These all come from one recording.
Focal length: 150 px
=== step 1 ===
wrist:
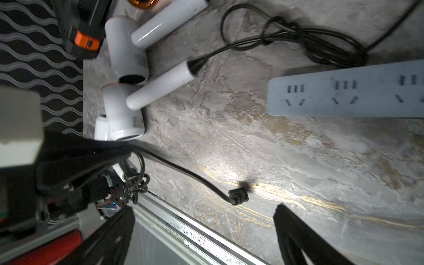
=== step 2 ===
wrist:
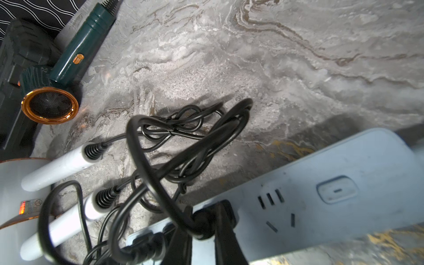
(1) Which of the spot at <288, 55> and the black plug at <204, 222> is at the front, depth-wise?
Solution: The black plug at <204, 222> sits closer.
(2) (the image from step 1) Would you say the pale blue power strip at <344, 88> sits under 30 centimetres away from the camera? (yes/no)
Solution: yes
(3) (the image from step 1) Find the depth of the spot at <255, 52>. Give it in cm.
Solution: The depth is 21.9 centimetres.
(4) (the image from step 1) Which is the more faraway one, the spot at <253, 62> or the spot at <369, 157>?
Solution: The spot at <253, 62>, by depth.
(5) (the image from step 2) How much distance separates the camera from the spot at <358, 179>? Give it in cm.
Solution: Looks like 7.8 centimetres.
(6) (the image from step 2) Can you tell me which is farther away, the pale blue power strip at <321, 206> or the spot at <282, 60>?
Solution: The spot at <282, 60> is farther.
